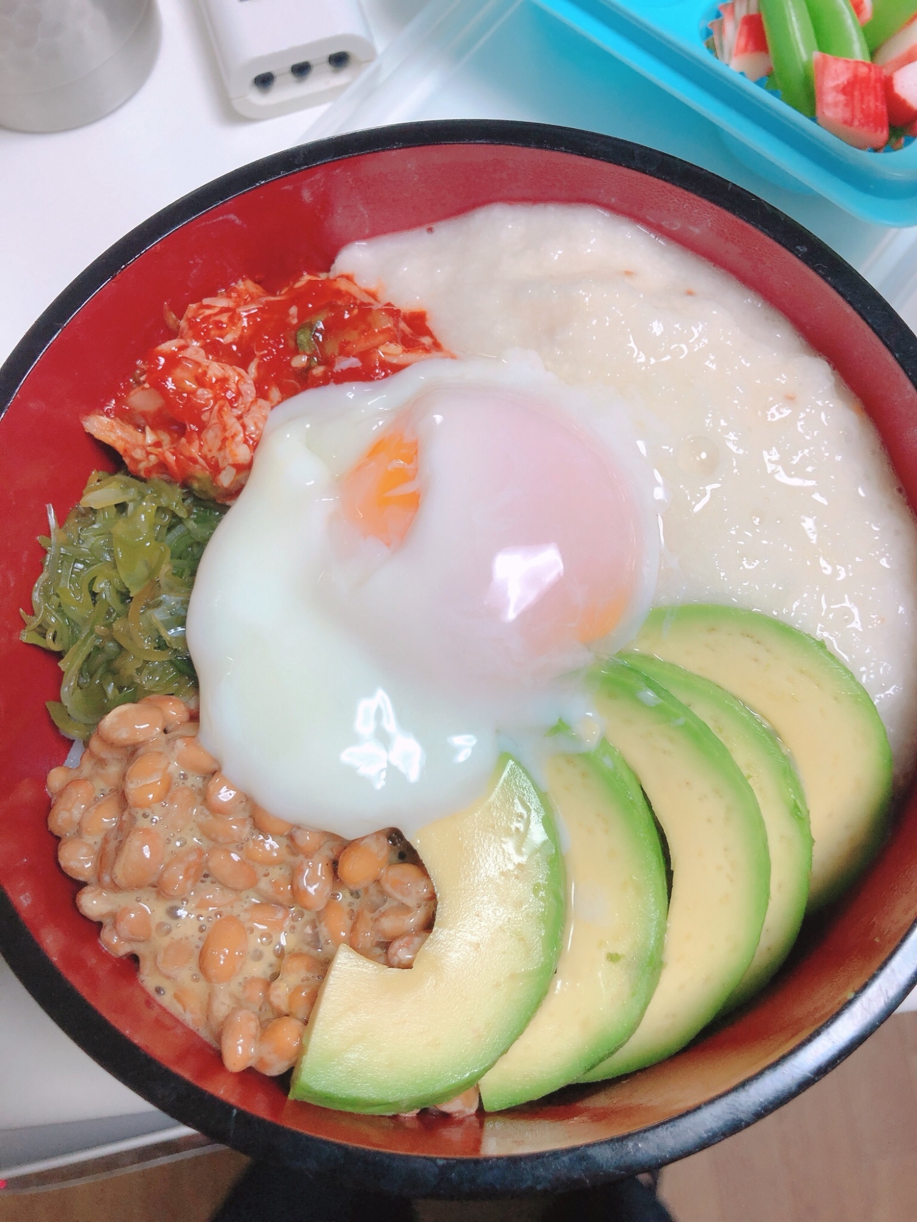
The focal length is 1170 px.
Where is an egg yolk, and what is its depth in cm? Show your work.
Location: (501, 520)
Edge pixels: (374, 442), (631, 601)
Span in pixels = √((631 - 374)² + (601 - 442)²) = 302 px
Physical span ≈ 4.5 cm
Distance from the camera = focal length × physical span / span in pixels = 1170 × 4.5 / 302 = 17.4 cm
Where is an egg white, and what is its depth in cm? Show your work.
Location: (330, 657)
Edge pixels: (290, 819), (469, 360)
Span in pixels = √((469 - 290)² + (819 - 360)²) = 493 px
Physical span ≈ 7.4 cm
Distance from the camera = focal length × physical span / span in pixels = 1170 × 7.4 / 493 = 17.6 cm
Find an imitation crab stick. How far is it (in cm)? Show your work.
Location: (851, 100)
Edge pixels: (821, 51), (876, 148)
Span in pixels = √((876 - 821)² + (148 - 51)²) = 112 px
Physical span ≈ 1.9 cm
Distance from the camera = focal length × physical span / span in pixels = 1170 × 1.9 / 112 = 19.8 cm
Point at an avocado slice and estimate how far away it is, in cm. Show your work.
Location: (697, 858)
Edge pixels: (664, 689), (700, 1026)
Span in pixels = √((700 - 664)² + (1026 - 689)²) = 339 px
Physical span ≈ 4.7 cm
Distance from the camera = focal length × physical span / span in pixels = 1170 × 4.7 / 339 = 16.2 cm
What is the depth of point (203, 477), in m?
0.19
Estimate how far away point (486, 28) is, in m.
0.22
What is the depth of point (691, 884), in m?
0.16
